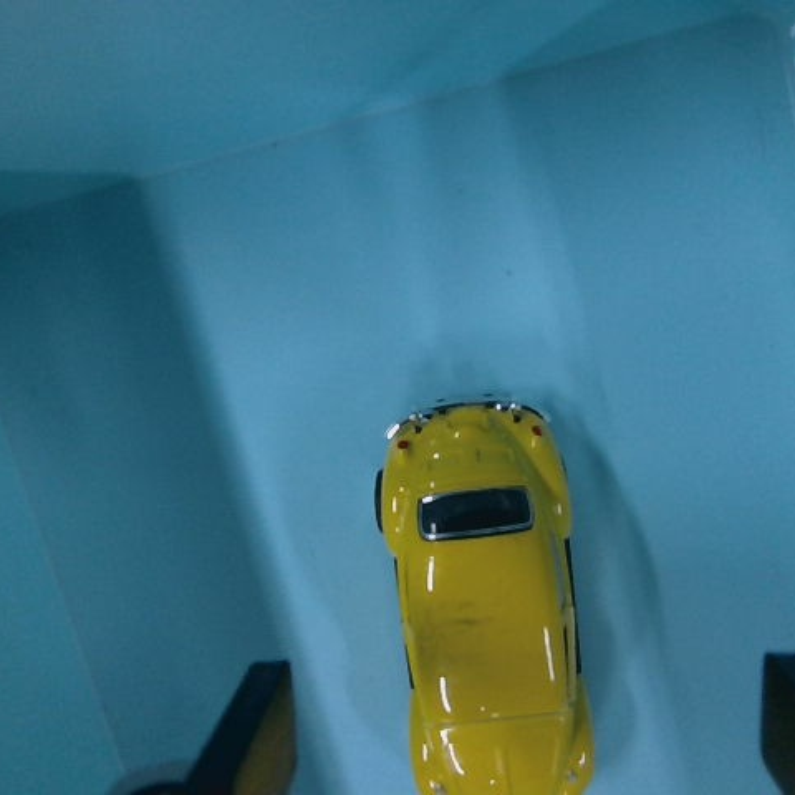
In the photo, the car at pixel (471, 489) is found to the left of the gripper.
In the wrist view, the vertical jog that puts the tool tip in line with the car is 3.7 centimeters up.
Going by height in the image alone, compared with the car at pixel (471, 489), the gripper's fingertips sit lower.
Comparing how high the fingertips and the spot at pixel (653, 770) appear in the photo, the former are higher.
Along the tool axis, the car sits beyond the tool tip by 1.4 centimeters.
